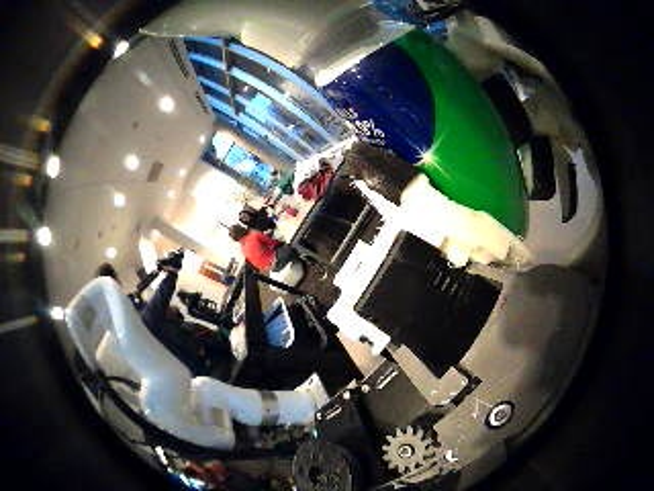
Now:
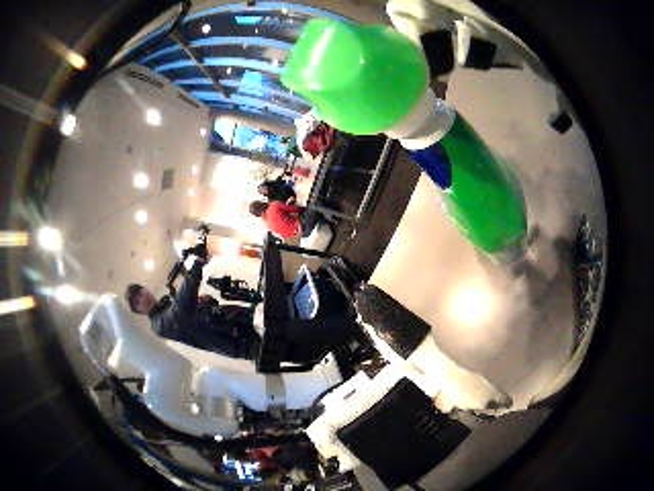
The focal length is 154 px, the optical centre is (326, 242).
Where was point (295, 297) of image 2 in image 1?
[266, 327]
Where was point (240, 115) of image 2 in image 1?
[239, 135]
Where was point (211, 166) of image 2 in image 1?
[197, 175]
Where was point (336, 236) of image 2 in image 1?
[307, 275]
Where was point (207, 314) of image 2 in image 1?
[175, 327]
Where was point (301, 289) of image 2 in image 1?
[273, 320]
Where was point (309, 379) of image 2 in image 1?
[298, 397]
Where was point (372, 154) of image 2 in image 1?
[354, 208]
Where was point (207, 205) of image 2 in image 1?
[182, 212]
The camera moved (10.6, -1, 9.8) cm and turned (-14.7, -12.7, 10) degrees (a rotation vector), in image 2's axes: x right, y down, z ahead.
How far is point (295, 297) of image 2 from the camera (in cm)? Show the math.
Same point in image 1: (266, 327)
Lens distortion: too large to triangulate
Estimated depth ~ 100.8 cm
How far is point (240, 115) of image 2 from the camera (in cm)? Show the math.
Same point in image 1: (239, 135)
Lens distortion: too large to triangulate
Estimated depth ~ 335.5 cm
